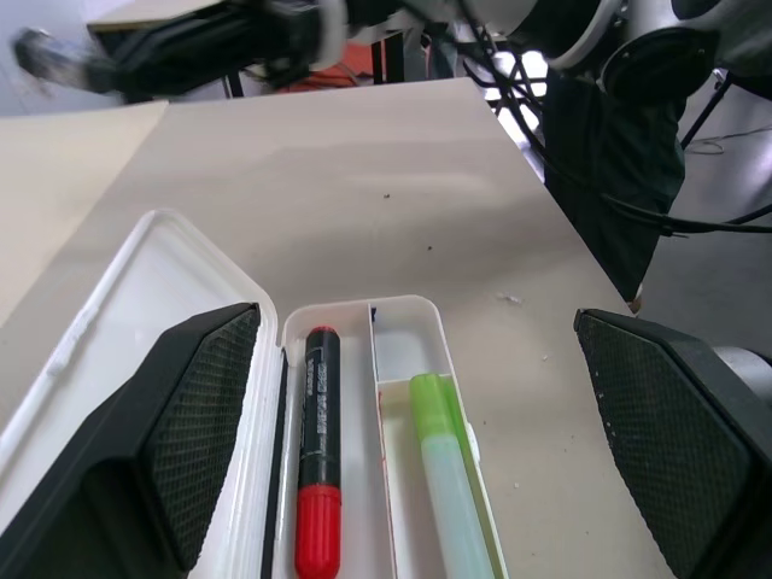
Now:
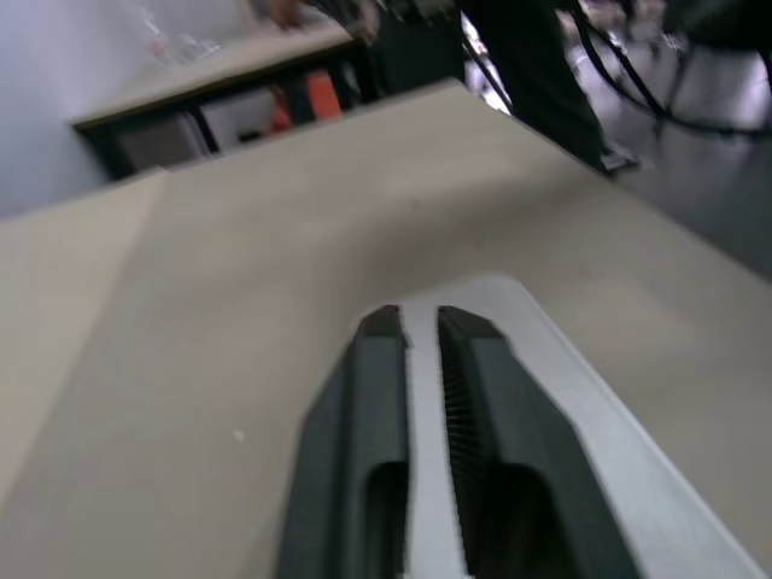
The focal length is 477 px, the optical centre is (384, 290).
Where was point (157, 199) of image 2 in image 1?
[151, 131]
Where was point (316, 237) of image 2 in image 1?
[284, 210]
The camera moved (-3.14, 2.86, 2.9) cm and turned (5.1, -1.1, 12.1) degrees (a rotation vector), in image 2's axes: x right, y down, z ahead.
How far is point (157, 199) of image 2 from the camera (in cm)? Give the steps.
Same point in image 1: (151, 131)
Lens distortion: small
Corrected for the turn = (151, 131) rotated by (-5.1, 1.1, -12.1) degrees = (144, 227)
Disparity in y = 227 - 199 = 28 px
Pixels from centre = 227 - 290 = -63 px
Depth = (focal length × move down - pixels from centre × move ahead) / disparity = (477 × 2.86 - (-63) × 2.9) / 28 = (1364.22 - (-182.7)) / 28 = 1546.92 / 28 = 55.2 cm
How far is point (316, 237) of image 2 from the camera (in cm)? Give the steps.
Same point in image 1: (284, 210)
Lens distortion: small
Corrected for the turn = (284, 210) rotated by (-5.1, 1.1, -12.1) degrees = (284, 274)
Disparity in y = 274 - 237 = 37 px
Pixels from centre = 274 - 290 = -16 px
Depth = (focal length × move down - pixels from centre × move ahead) / disparity = (477 × 2.86 - (-16) × 2.9) / 37 = (1364.22 - (-46.4)) / 37 = 1410.62 / 37 = 38.1 cm
